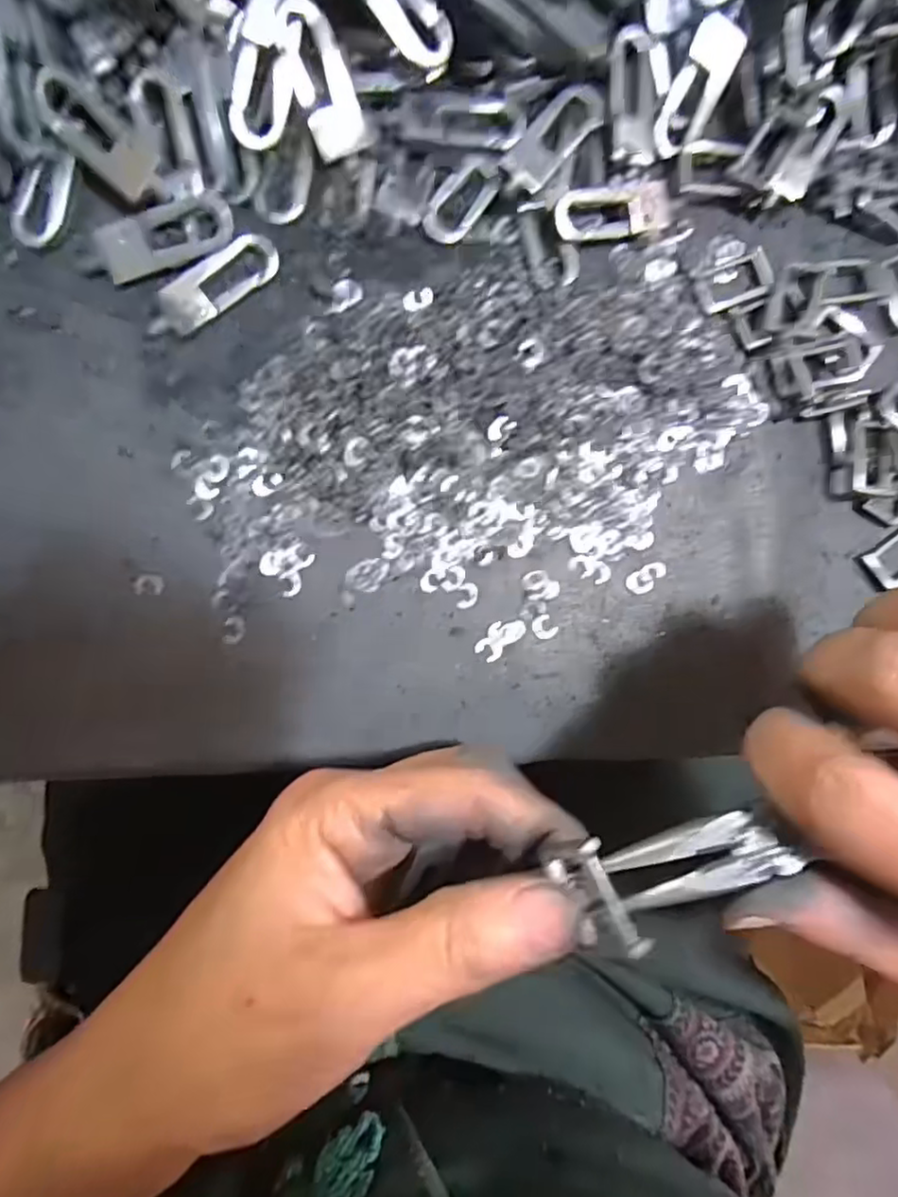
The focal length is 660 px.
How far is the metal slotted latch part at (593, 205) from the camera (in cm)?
21.3
